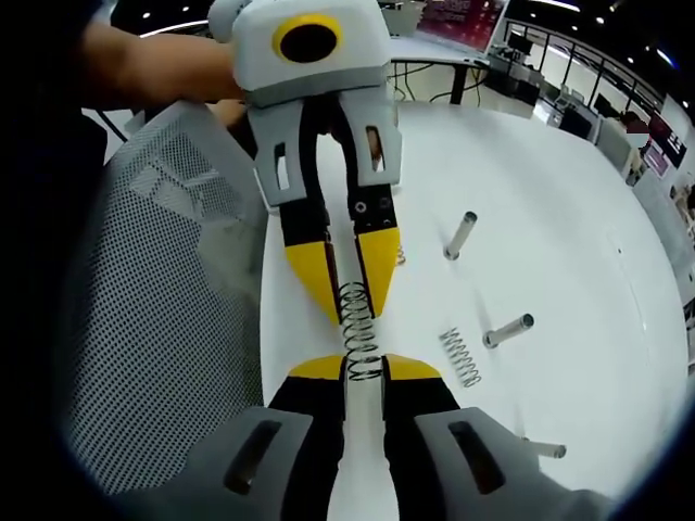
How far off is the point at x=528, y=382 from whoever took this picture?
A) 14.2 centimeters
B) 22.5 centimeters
A)
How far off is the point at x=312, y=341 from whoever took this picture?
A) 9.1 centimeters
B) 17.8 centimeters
B)
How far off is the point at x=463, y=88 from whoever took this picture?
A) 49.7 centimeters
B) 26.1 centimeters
A)
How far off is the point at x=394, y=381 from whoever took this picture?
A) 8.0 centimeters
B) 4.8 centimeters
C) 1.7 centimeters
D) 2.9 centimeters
A)
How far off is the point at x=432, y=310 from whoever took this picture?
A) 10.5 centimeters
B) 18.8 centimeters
B)
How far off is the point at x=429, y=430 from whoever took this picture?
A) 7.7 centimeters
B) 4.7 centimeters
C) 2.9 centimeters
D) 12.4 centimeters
B)
